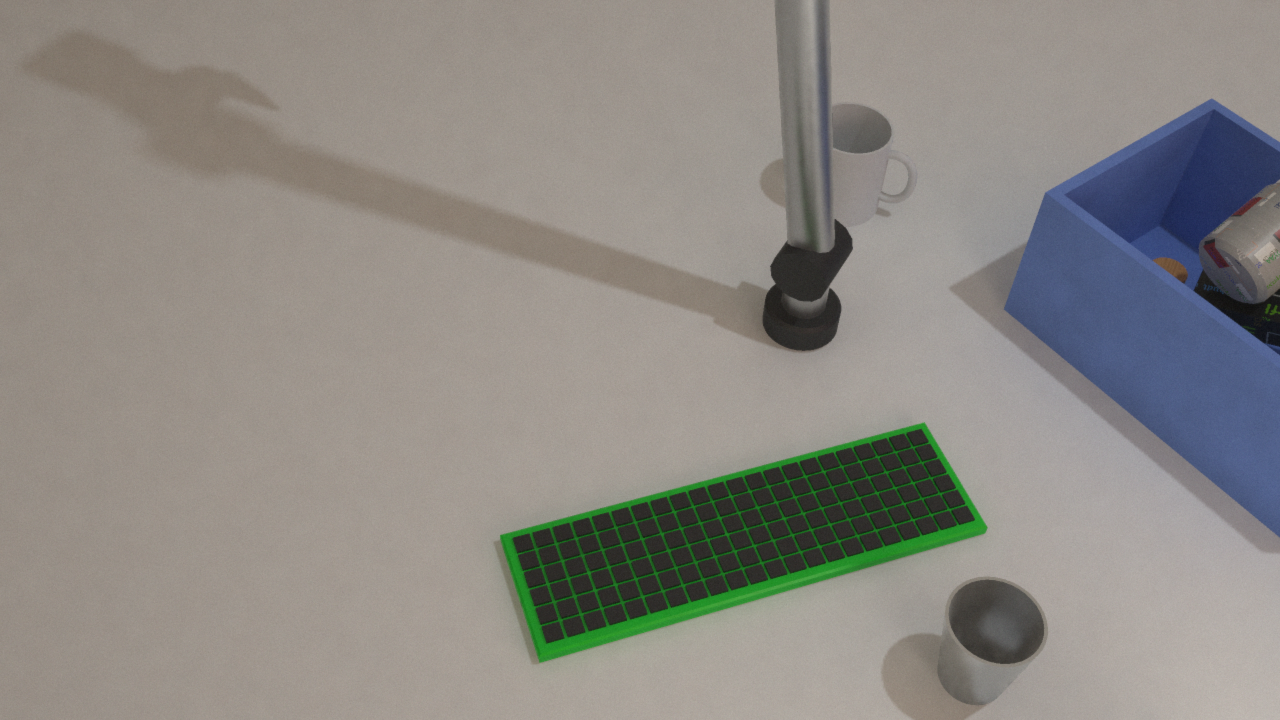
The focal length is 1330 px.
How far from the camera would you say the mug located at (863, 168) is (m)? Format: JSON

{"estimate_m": 1.44}

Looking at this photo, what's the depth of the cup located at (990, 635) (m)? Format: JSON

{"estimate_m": 1.15}

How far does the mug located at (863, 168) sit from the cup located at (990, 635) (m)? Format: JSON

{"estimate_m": 0.54}

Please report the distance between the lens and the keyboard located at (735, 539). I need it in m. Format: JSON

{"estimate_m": 1.21}

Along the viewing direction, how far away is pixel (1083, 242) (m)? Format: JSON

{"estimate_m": 1.29}

